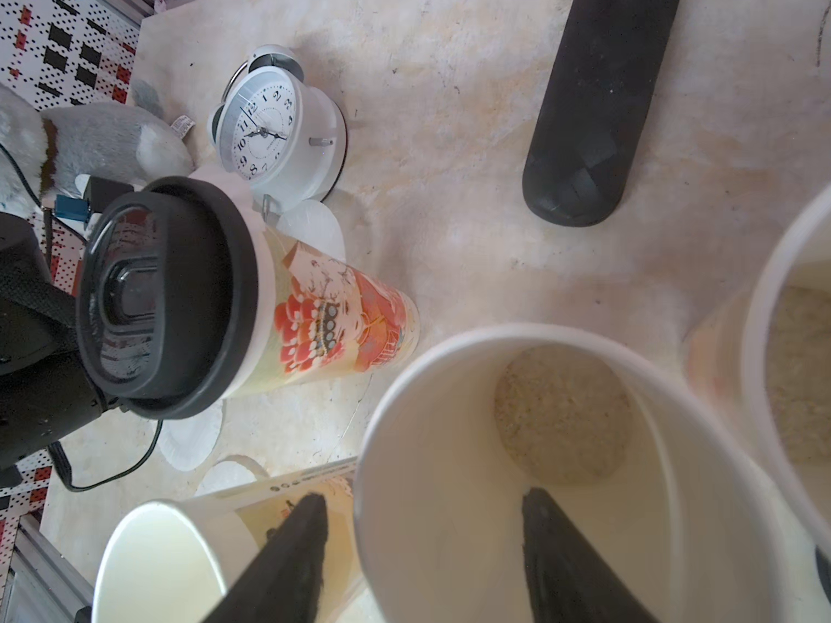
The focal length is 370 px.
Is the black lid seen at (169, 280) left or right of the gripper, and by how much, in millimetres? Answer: It's 84 millimetres to the left.
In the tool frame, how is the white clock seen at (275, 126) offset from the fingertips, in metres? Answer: You'd move 0.130 metres to the left, 0.081 metres up and 0.296 metres forward.
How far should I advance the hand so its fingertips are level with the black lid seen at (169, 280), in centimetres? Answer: 5.1 centimetres in the pointing direction.
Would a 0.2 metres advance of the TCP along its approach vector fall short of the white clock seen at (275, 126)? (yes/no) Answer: Yes
